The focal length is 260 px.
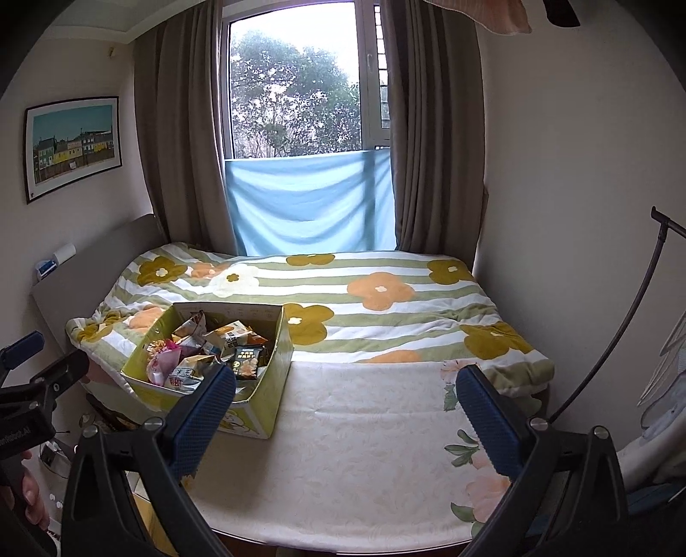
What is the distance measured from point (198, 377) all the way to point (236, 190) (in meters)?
1.491

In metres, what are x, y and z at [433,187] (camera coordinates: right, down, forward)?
(0.498, -0.588, 1.315)

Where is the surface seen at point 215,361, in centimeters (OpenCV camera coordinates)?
(-22.7, 12.0, 41.8)

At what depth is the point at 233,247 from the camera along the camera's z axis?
1.675m

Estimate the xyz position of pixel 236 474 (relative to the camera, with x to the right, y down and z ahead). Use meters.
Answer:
(-0.177, 0.301, 0.338)

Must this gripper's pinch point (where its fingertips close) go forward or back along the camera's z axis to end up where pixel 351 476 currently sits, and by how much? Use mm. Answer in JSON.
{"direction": "forward", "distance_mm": 213}

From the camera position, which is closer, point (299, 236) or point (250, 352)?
point (250, 352)

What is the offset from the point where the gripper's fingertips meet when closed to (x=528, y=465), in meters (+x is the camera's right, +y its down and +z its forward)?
(0.050, 0.011, -0.082)

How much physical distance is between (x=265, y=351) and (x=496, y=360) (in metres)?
0.641

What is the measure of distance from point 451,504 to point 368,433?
0.642 feet

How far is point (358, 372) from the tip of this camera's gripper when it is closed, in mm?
432

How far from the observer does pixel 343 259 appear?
4.520 ft

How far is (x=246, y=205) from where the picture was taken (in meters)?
1.595

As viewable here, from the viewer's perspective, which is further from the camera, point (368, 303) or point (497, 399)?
point (368, 303)

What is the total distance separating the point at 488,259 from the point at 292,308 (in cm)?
105.4

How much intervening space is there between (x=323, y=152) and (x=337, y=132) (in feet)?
0.507

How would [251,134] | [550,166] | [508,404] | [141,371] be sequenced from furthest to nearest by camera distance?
[251,134]
[550,166]
[141,371]
[508,404]

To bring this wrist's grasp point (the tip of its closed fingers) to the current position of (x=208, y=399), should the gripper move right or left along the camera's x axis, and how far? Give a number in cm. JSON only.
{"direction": "left", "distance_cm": 5.2}

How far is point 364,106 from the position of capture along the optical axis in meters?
1.276

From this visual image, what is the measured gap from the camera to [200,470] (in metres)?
0.332

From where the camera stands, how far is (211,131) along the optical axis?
1188mm

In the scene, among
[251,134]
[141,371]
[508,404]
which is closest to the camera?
[508,404]

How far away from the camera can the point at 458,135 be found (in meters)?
1.136

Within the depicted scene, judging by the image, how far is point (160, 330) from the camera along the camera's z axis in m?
0.501

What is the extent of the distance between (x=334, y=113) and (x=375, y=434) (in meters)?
1.622

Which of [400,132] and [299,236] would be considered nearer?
[400,132]

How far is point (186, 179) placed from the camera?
1.372 m
